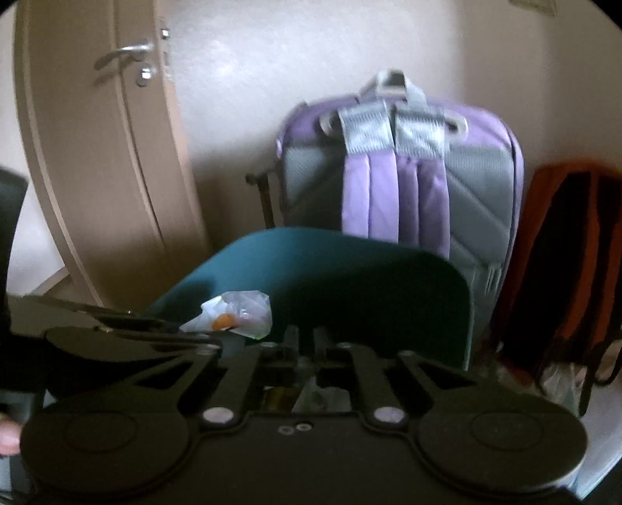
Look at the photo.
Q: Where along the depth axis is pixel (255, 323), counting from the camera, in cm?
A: 18.3 cm from the camera.
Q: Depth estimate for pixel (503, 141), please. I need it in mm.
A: Estimated at 223 mm.
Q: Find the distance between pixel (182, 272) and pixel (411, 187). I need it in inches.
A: Roughly 25.5 in in a straight line.
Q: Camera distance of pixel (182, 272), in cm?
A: Approximately 73.8 cm.
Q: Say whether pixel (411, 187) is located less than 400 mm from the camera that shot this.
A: Yep
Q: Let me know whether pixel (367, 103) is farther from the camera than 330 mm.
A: Nope
